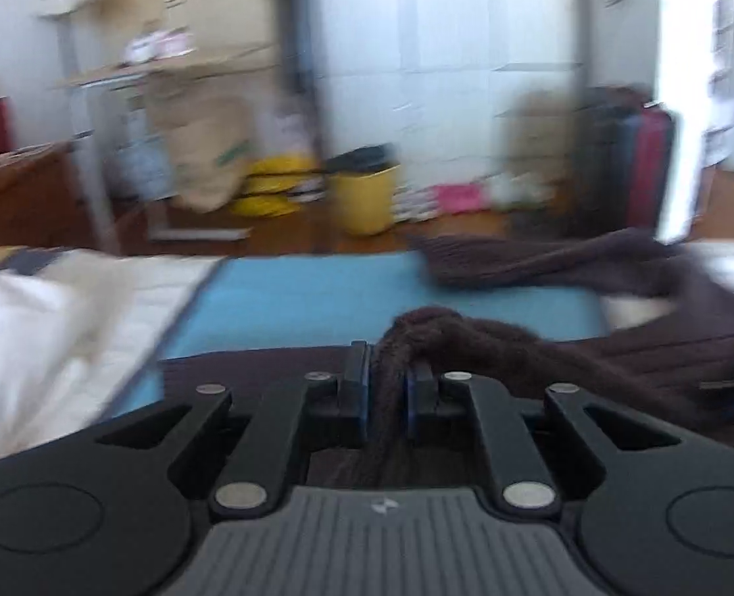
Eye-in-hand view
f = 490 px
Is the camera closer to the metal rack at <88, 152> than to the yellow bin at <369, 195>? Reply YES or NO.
YES
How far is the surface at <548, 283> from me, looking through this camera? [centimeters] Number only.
53.4
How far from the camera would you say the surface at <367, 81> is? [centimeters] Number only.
166.7
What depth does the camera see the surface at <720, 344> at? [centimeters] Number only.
38.4
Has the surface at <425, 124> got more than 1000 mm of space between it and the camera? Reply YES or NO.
YES
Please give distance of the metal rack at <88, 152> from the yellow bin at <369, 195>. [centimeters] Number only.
87.4
